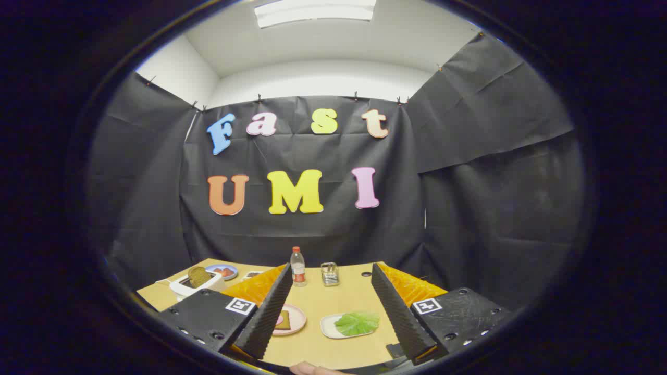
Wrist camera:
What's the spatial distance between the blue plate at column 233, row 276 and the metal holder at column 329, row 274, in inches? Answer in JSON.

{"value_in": 19.6}

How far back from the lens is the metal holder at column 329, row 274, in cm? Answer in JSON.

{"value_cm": 68.1}

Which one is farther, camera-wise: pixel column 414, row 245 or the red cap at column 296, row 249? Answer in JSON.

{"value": "pixel column 414, row 245"}

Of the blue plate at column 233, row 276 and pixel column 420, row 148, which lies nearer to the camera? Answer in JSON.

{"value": "blue plate at column 233, row 276"}

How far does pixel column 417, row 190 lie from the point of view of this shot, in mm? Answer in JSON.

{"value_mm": 1092}

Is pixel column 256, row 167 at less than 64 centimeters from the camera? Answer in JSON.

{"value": false}

